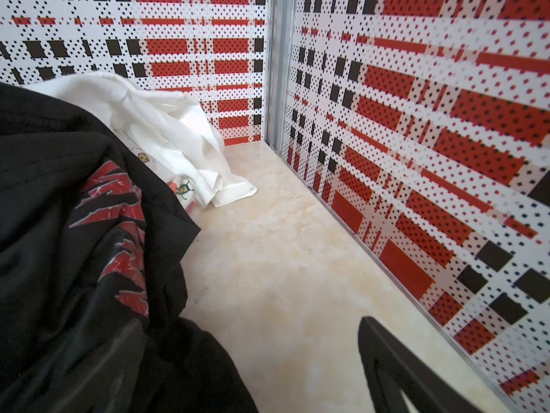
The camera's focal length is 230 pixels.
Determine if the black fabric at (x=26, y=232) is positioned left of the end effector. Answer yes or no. Yes.
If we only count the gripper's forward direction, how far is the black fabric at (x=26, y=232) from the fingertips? Around 2.0 centimeters to go.
